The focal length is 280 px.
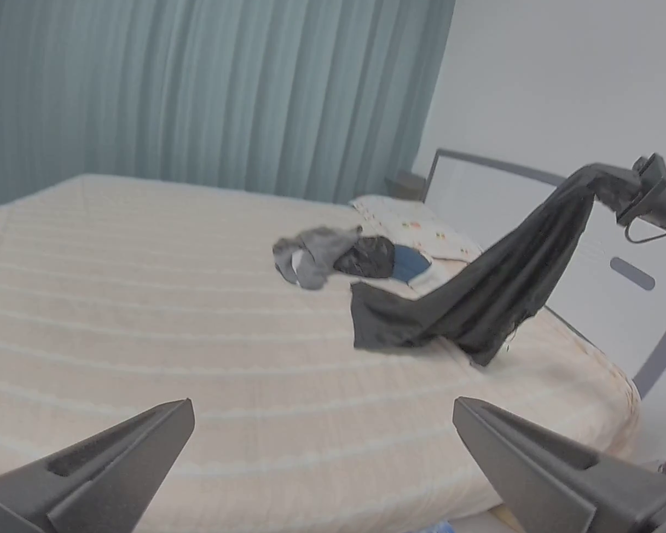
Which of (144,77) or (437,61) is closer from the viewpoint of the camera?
(144,77)

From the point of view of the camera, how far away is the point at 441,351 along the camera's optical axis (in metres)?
0.56

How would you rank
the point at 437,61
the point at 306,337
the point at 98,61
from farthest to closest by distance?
the point at 437,61 → the point at 98,61 → the point at 306,337

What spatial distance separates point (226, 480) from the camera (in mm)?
257

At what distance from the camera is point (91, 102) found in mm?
1260

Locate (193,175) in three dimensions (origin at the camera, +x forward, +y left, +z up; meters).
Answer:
(1.634, 0.879, 0.579)

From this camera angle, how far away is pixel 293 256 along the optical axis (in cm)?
72.6

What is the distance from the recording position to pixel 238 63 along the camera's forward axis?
139.7 cm

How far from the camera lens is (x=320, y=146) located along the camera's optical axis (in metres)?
1.73

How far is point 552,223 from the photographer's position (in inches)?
13.03

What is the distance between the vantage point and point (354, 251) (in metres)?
0.80

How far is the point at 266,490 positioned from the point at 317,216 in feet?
3.66

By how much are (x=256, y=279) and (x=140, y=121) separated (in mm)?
1548

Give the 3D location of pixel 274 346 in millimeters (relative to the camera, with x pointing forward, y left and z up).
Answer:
(473, 99, -138)

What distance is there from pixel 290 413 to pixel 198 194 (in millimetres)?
1156

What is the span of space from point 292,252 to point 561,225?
0.59 metres

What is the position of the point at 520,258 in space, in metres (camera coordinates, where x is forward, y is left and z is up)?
(0.380, -0.279, 0.012)

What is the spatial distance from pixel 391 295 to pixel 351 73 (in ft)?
5.13

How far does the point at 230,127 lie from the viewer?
5.111 feet

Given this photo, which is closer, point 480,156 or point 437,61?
point 480,156

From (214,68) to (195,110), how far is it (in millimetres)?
278

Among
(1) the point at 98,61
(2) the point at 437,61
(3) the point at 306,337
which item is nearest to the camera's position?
(3) the point at 306,337
